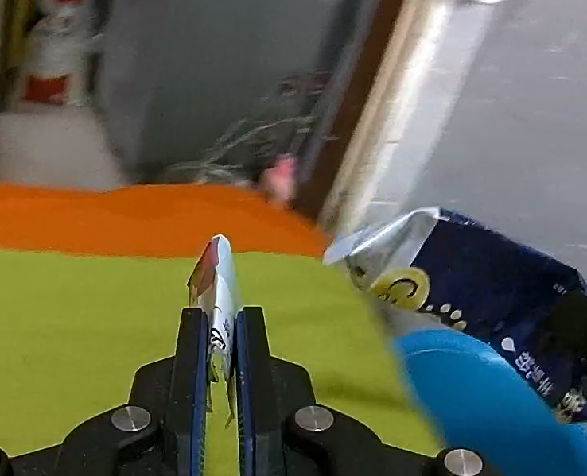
**Pixel (254, 156) vs pixel (443, 187): how much deeper into the scene is the first? [centimeters] Digits only.**
24.6

**Pixel (361, 359) vs pixel (410, 266): how much deeper into the scene is the first? [centimeters] Digits only.**
8.1

**Pixel (320, 70) vs pixel (326, 377): how much deeper into the scene is the first? [centimeters] Digits only.**
94.9

**What's the camera depth reading for pixel (505, 166)? [centimeters] Digits only.**
80.3

**How far from pixel (326, 377) is pixel (505, 166)? [centimeters] Digits only.**
70.0

